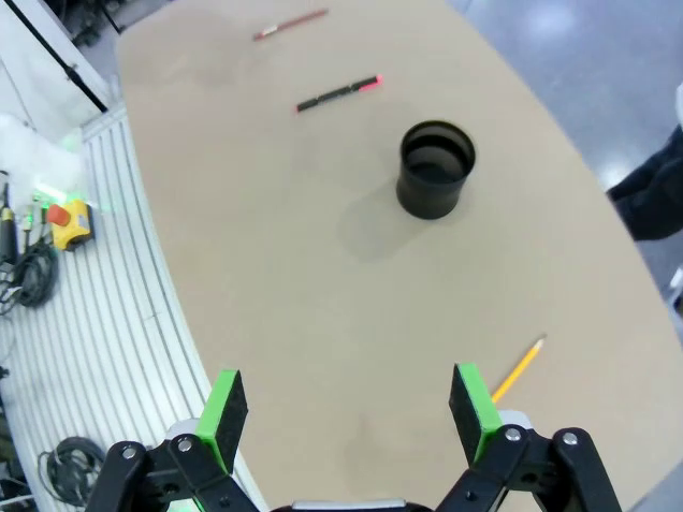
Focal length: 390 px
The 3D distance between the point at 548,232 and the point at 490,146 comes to fourteen centimetres.
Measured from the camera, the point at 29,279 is sixty-four centimetres away.
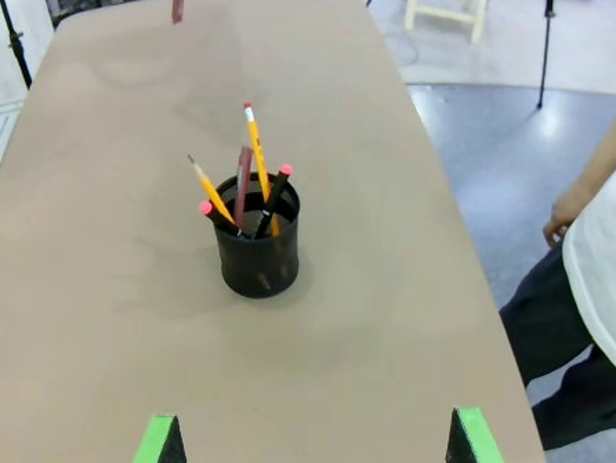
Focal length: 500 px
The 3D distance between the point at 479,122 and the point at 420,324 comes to one hundred ninety-four centimetres.
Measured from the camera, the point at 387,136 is sixty-six centimetres away.
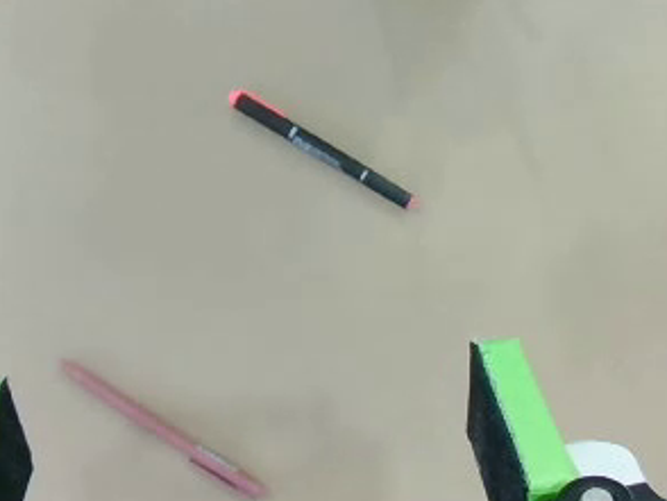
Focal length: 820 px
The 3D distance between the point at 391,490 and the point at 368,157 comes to twenty-one centimetres.
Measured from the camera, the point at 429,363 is forty-nine centimetres away.
